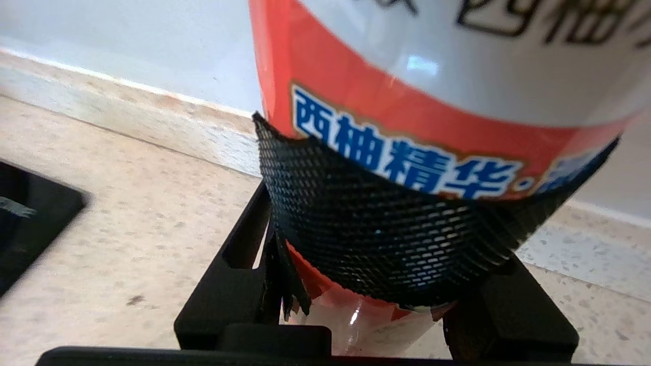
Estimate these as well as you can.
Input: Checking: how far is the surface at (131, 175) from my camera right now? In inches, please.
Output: Its depth is about 9 in.
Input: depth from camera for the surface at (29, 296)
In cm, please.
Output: I'd say 17 cm.
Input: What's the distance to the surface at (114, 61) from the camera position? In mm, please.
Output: Roughly 235 mm from the viewpoint.
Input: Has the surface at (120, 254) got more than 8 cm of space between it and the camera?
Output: Yes
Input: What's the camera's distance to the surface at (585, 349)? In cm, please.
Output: I'd estimate 16 cm.
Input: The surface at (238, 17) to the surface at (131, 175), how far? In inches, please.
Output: Best guess: 5 in.
